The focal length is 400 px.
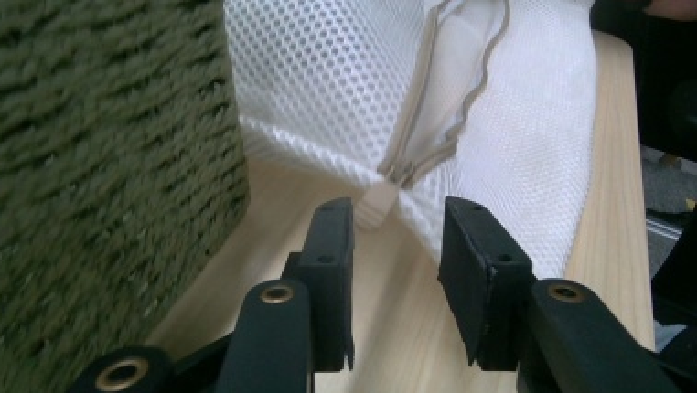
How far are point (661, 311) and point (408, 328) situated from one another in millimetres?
360

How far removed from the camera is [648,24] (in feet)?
1.207

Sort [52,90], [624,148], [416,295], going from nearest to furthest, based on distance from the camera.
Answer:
[52,90], [416,295], [624,148]

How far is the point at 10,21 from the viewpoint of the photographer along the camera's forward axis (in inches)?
2.90

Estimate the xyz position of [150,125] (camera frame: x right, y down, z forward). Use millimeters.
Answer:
(-55, -20, 113)

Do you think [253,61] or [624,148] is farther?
[624,148]

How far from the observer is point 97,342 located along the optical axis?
12.1cm

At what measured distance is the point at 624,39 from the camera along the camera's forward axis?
0.394 meters

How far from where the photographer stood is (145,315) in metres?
0.139

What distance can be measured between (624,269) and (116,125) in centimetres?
22.7

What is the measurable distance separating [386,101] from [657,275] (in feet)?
1.338

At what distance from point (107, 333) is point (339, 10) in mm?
149

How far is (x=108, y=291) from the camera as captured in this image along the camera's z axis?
0.119 meters

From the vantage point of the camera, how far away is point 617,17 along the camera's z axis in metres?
0.388

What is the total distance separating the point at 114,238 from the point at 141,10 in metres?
0.062

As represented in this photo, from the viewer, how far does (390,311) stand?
0.165 meters

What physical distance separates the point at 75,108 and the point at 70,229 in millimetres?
30

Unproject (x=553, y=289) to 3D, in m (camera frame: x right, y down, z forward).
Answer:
(0.036, 0.017, 0.069)

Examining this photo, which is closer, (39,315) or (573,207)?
(39,315)

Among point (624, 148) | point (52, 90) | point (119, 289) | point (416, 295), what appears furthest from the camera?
point (624, 148)

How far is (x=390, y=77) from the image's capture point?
0.174 metres

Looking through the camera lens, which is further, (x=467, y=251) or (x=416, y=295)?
(x=416, y=295)

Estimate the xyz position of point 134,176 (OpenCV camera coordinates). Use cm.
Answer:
(-6.1, -0.6, 11.4)
